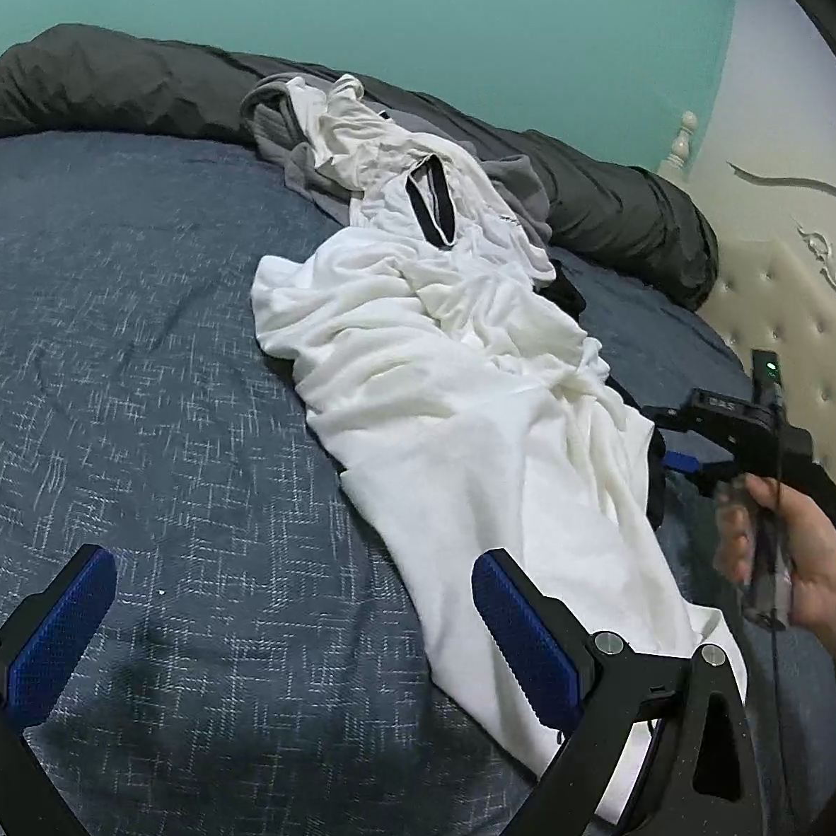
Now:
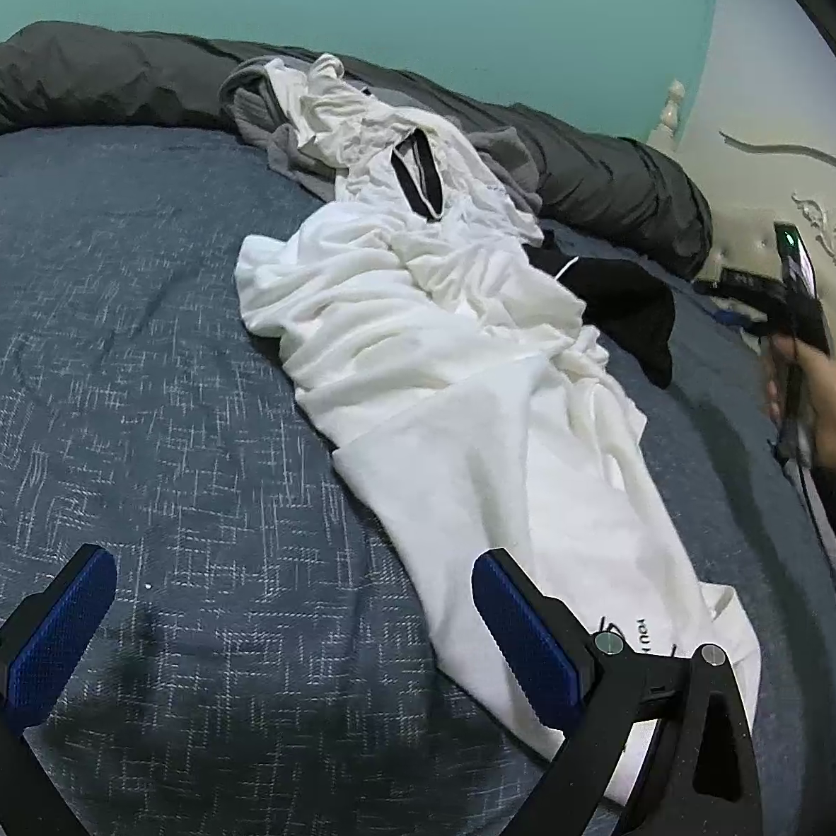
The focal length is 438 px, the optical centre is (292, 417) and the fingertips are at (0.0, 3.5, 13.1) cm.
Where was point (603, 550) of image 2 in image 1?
[592, 574]
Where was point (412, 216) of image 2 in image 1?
[424, 244]
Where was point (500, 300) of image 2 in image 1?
[505, 329]
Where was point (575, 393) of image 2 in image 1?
[574, 418]
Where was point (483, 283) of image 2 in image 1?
[489, 313]
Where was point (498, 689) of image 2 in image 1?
[488, 703]
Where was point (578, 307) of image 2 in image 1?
[580, 337]
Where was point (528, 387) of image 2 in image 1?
[528, 418]
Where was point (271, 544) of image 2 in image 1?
[280, 558]
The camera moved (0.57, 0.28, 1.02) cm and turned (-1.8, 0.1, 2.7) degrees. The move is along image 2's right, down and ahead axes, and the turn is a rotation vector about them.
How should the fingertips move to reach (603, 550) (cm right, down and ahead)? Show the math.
In image 1: (592, 574)
Lens distortion: too large to triangulate
Estimated depth ≈ 14.3 cm
Right of the camera ≈ 13.0 cm
Down from the camera ≈ 5.6 cm
From the fingertips = (right, down, depth) - fingertips = (13.0, 5.6, 14.3) - (0.0, 3.5, 13.1) = (13.0, 2.1, 1.2) cm
Would the fingertips close on that exact spot? no
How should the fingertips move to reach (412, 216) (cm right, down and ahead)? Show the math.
In image 1: (424, 244)
Lens distortion: too large to triangulate
Estimated depth ≈ 26.7 cm
Right of the camera ≈ 8.2 cm
Down from the camera ≈ -13.7 cm
From the fingertips = (right, down, depth) - fingertips = (8.2, -13.7, 26.7) - (0.0, 3.5, 13.1) = (8.2, -17.2, 13.6) cm
Would the fingertips close on that exact spot? no
